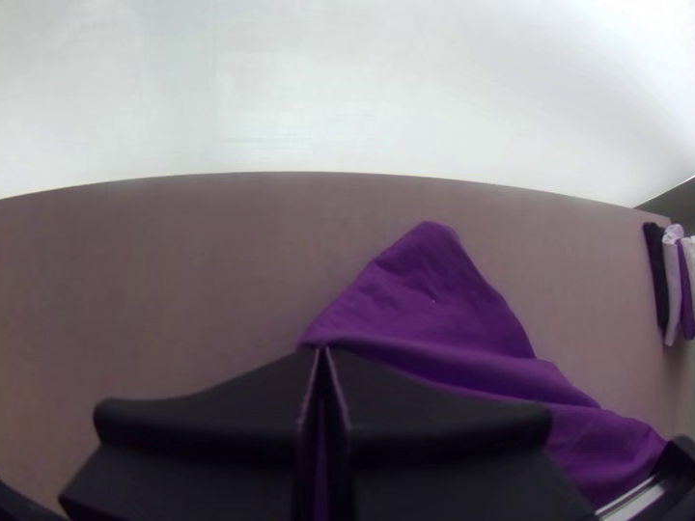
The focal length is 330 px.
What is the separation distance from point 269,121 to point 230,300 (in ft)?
0.720

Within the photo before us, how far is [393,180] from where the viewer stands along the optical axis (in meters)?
0.246

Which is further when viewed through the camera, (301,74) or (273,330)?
(301,74)

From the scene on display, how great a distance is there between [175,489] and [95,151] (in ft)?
1.297

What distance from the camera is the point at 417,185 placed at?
0.252 m

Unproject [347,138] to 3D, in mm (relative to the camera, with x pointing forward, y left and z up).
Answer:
(374, -1, 144)

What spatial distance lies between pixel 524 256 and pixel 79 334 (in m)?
0.348

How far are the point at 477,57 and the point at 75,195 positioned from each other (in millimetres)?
365

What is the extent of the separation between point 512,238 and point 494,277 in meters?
0.048

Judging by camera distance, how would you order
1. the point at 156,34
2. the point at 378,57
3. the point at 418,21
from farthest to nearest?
the point at 378,57, the point at 418,21, the point at 156,34

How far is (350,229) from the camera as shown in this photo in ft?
0.731

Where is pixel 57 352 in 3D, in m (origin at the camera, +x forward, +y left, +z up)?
(0.138, 0.174, -0.056)

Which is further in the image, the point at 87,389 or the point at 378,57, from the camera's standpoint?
the point at 378,57

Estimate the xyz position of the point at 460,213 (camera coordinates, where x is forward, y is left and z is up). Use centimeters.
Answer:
(26.0, -9.3, 3.8)

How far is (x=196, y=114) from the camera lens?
0.287 m

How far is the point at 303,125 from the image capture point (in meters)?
0.340

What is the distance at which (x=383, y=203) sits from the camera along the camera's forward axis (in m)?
0.237

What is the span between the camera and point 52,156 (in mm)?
259

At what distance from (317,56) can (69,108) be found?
0.248m

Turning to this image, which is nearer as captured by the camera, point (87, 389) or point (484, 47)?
point (87, 389)

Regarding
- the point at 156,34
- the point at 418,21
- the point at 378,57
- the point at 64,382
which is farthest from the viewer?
the point at 378,57

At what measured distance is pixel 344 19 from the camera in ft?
0.716

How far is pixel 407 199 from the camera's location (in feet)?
0.806
